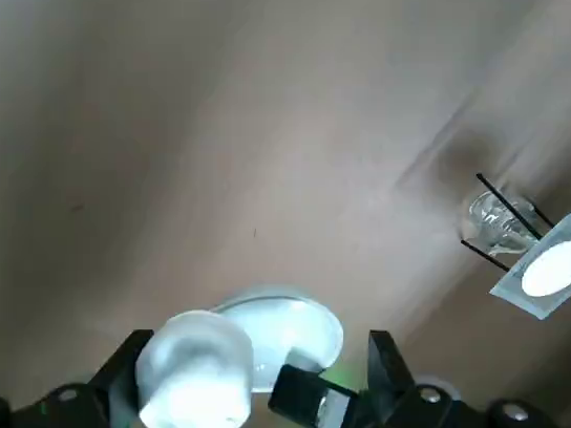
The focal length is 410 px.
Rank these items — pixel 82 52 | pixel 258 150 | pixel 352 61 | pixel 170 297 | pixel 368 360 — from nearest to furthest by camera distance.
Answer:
pixel 368 360 → pixel 82 52 → pixel 352 61 → pixel 258 150 → pixel 170 297

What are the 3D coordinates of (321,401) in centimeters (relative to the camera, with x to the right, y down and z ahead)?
(1.4, 7.3, 15.9)

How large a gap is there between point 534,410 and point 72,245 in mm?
474

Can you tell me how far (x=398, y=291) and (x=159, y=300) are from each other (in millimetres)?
348

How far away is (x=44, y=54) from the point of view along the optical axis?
0.355 meters

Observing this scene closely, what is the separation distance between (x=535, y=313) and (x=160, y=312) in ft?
1.593

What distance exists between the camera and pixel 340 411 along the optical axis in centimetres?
15.5

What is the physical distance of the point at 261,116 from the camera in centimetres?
42.7

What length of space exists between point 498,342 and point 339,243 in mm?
436

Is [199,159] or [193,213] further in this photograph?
[193,213]

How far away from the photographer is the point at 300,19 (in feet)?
1.262

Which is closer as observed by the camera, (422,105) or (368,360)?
(368,360)

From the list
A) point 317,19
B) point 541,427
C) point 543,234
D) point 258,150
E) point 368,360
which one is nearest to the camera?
point 541,427

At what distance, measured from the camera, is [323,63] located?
41.1 centimetres

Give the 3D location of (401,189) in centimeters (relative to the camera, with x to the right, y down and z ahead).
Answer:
(14.7, -3.2, 51.7)

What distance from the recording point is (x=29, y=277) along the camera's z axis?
47.0 cm

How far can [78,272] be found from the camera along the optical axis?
481mm

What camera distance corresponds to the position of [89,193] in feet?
1.417

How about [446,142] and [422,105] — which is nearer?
[422,105]

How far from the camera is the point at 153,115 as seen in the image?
403 millimetres

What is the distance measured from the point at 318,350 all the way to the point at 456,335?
626 mm

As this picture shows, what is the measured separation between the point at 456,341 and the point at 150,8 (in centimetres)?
69.6

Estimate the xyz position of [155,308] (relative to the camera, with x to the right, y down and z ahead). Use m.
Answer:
(-0.171, 0.125, 0.538)
